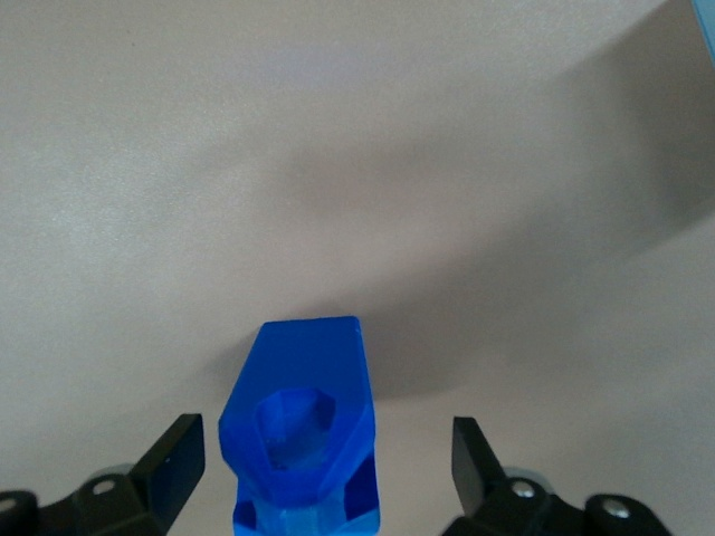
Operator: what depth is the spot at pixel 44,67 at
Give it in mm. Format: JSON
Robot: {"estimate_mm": 167}
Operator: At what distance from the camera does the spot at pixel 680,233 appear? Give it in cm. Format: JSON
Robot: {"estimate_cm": 20.3}
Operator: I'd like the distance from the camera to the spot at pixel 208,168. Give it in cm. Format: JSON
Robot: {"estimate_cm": 18.0}
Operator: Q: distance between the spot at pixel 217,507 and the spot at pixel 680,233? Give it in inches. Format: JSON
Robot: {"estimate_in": 10.4}
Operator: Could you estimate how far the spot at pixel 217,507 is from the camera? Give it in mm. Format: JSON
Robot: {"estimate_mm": 217}
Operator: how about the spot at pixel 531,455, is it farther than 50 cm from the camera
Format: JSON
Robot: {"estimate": false}
